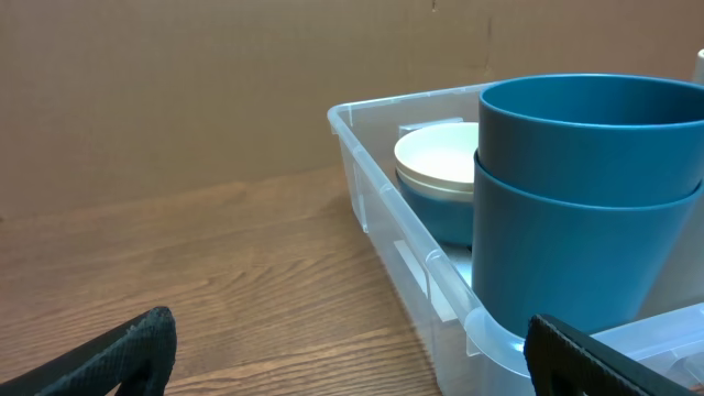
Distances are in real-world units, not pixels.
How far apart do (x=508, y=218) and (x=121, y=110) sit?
55.6cm

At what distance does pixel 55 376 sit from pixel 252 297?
1.022 ft

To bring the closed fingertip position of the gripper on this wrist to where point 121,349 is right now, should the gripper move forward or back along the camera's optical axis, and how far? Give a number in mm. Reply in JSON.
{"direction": "back", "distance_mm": 22}

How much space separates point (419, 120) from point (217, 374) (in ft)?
1.208

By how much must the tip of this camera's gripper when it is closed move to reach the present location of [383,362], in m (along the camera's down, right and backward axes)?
(0.095, 0.025, -0.186)

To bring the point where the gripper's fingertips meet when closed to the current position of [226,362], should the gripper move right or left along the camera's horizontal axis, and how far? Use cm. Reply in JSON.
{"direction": "left", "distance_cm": 10.5}

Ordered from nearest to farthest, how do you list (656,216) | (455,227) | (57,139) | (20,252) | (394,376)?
(656,216) → (394,376) → (455,227) → (20,252) → (57,139)

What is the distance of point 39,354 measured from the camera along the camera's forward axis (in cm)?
31.9

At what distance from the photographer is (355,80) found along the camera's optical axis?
22.40 inches

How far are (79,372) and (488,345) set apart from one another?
0.134 m

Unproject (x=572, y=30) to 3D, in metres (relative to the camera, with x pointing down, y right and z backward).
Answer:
(-0.291, 0.377, -0.608)

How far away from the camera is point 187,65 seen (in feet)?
1.664

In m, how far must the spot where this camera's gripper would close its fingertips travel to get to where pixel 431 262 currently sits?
0.097

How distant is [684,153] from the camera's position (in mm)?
130

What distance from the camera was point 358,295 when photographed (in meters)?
0.348

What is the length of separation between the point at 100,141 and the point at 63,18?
0.541ft

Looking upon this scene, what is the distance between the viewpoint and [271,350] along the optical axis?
11.88 inches

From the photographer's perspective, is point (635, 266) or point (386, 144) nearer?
point (635, 266)

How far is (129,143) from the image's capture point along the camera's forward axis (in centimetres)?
54.0

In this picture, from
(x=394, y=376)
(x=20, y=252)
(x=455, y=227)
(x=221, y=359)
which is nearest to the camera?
(x=394, y=376)

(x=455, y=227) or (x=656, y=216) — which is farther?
(x=455, y=227)

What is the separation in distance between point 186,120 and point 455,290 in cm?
50.9

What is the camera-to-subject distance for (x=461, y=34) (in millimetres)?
570

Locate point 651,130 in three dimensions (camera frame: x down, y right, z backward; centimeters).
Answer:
(-2.4, 10.6, -12.6)

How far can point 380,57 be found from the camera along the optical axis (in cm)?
55.9

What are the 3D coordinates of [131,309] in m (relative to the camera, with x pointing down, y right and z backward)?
(0.112, -0.225, -0.359)

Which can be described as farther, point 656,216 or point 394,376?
point 394,376
